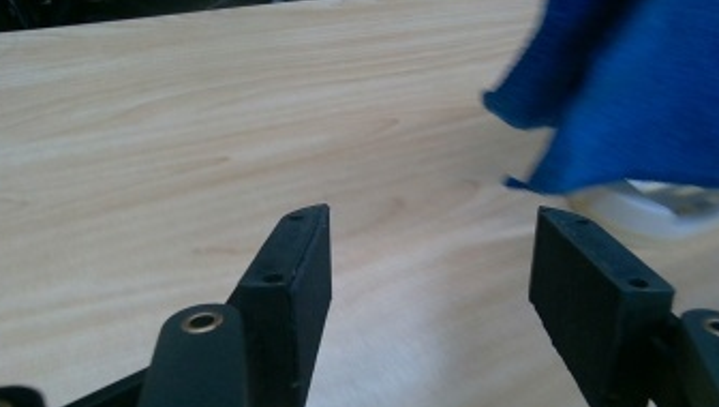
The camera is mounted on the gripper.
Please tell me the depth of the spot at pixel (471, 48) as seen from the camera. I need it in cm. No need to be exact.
34 cm
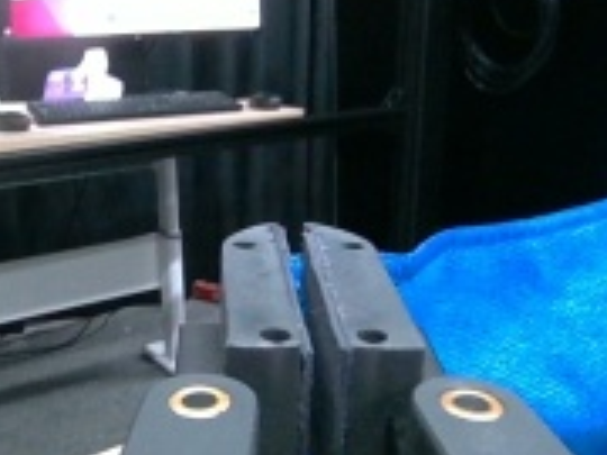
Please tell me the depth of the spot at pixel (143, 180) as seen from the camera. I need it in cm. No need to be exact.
223 cm
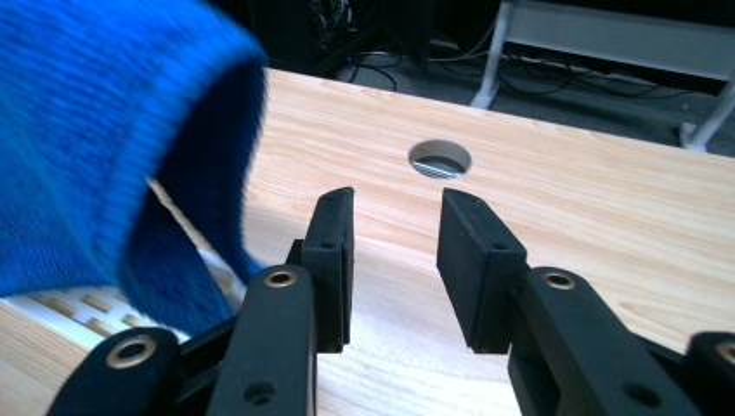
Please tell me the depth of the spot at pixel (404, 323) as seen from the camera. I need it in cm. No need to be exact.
20 cm
